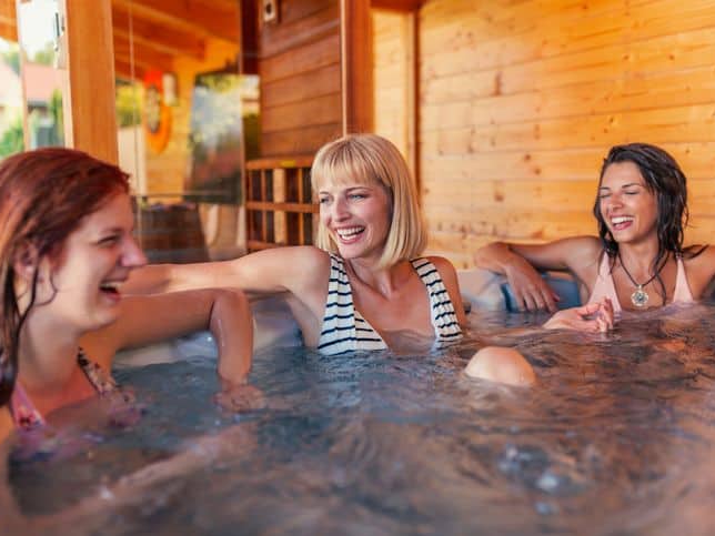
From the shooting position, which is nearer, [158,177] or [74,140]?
[74,140]

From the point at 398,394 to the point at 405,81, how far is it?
4775 millimetres

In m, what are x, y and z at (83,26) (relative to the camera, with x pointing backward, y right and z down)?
(-2.79, -1.00, -0.89)

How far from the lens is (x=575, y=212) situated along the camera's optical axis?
4875 millimetres

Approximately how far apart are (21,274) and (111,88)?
1.75 metres

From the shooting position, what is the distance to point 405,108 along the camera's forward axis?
6.30m

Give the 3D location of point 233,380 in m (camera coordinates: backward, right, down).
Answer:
(-1.88, -0.31, 0.28)

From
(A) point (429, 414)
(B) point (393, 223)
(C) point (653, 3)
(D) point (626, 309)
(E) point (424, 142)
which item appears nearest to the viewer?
(A) point (429, 414)

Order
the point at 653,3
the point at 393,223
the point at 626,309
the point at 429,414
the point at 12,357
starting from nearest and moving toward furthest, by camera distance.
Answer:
the point at 12,357 → the point at 429,414 → the point at 393,223 → the point at 626,309 → the point at 653,3

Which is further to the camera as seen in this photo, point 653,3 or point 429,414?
point 653,3

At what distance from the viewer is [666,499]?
4.03 feet

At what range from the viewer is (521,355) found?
6.56ft

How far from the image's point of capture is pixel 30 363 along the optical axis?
1.43 metres

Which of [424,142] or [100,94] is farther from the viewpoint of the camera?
[424,142]

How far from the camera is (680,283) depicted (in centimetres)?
278

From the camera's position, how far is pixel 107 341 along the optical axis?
68.9 inches

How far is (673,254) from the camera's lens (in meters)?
2.81

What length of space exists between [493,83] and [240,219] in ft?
7.06

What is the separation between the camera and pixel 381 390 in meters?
1.91

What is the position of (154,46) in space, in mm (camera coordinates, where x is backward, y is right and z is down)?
(-4277, -1135, -1244)

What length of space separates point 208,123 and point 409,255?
2.82m

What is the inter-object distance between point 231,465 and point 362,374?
0.67m

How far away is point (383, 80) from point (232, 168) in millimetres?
2399
